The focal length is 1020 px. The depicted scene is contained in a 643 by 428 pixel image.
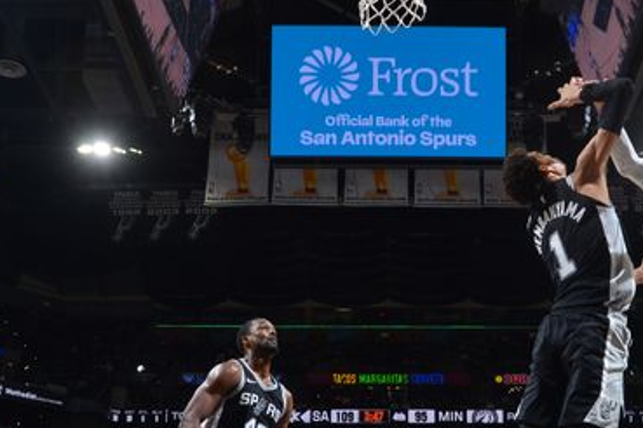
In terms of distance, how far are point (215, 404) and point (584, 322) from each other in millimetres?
2155

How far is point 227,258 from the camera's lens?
32.0m

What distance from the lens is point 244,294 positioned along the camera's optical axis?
3370 cm

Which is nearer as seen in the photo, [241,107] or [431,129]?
[431,129]

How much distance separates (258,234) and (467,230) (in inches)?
241

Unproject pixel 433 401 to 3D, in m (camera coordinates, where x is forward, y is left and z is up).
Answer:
(36.75, -4.05, -6.81)

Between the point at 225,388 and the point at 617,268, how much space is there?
2246mm

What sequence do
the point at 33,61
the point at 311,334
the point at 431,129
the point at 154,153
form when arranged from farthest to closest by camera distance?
1. the point at 311,334
2. the point at 154,153
3. the point at 33,61
4. the point at 431,129

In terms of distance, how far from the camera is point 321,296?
33256 millimetres

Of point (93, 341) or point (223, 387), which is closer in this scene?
point (223, 387)

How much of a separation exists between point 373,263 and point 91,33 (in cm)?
1439

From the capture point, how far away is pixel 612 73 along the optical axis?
42.1 feet

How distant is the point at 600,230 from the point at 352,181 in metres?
16.5

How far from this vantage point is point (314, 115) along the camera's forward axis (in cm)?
1553

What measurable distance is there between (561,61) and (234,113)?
6.56 meters

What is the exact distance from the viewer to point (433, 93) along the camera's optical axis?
50.5 ft

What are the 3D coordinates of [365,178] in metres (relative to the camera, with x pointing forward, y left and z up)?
(21.17, -0.91, 0.73)

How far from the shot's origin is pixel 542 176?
4.95 meters

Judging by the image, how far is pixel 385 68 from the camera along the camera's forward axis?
15.4 meters

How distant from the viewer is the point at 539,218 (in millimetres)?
4992

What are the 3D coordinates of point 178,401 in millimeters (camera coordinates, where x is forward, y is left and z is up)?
(37186, 5127, -6773)

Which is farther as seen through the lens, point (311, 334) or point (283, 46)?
point (311, 334)

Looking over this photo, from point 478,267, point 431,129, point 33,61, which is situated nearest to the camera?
point 431,129
